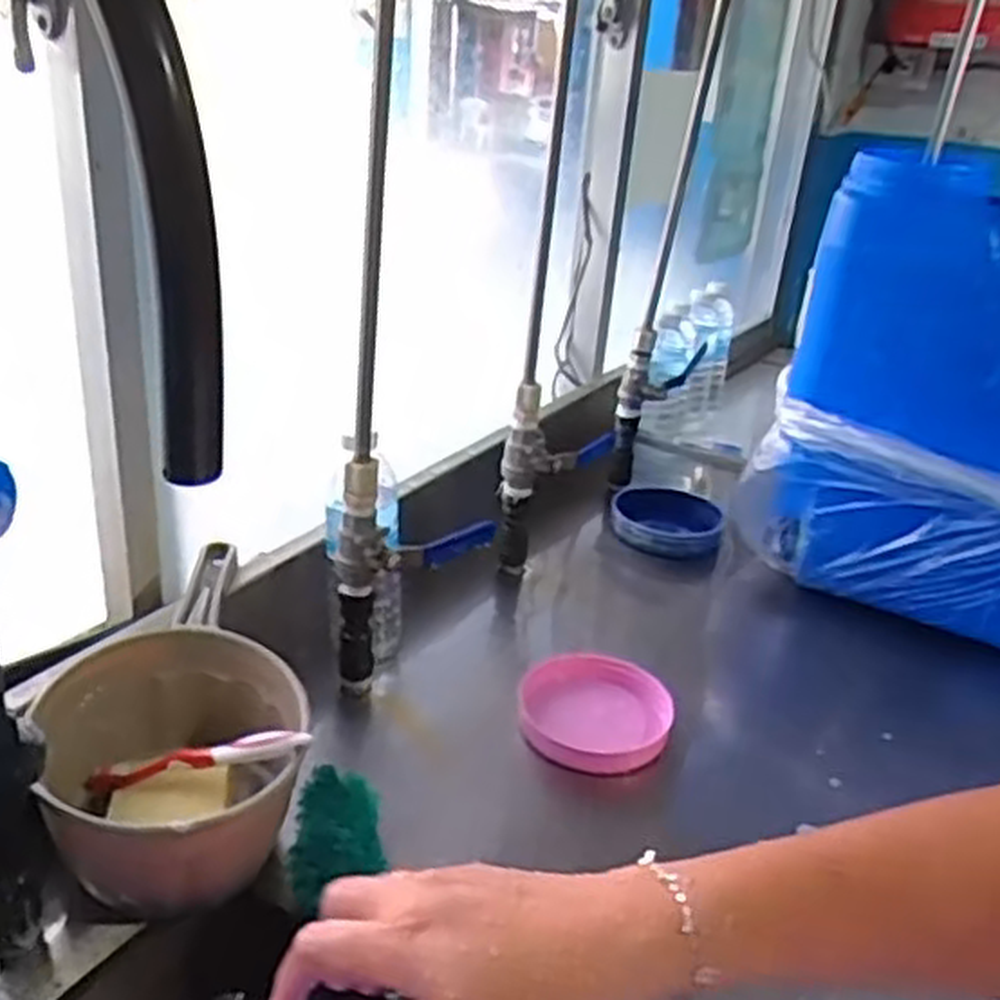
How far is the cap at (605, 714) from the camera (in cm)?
82.1
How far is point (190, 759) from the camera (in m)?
0.647
